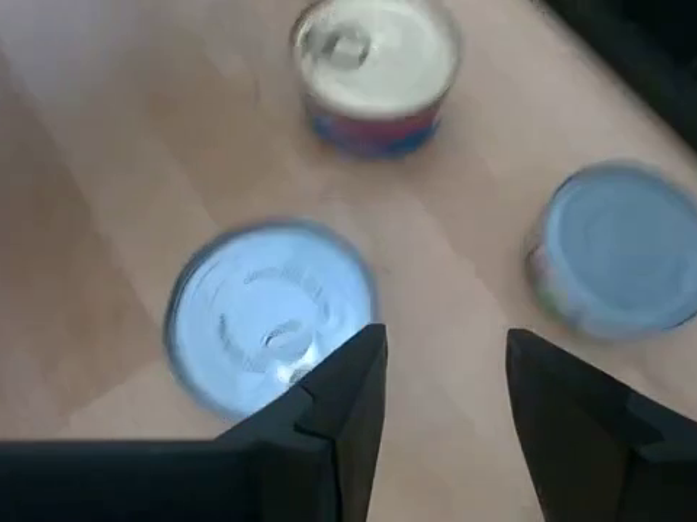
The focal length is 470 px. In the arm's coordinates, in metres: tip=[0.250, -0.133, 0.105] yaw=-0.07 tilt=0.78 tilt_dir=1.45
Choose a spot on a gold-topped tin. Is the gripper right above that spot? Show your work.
Gold-topped tin: pixel (375, 73)
Spot straight below the gripper: (417, 404)
Error right in the picture ≈ -0.023 m
Error up in the picture ≈ 0.148 m
Picture right, in the arm's axes = (cos(yaw), sin(yaw)) = (cos(-0.07), sin(-0.07)) = (0.998, -0.070)
Picture up, in the arm's axes = (-sin(yaw), cos(yaw)) = (0.070, 0.998)
Move = error right · picture right + error up · picture up = -0.023 · (0.998, -0.070) + 0.148 · (0.070, 0.998) = (-0.013, 0.149) m
New position = tip + move = (0.250, -0.133) + (-0.013, 0.149) = (0.237, 0.016) m
Distance to move = √((-0.013)² + 0.149²) = 0.150 m
Lined up (within 0.02 m)? 0.150 ≥ 0.02, so no
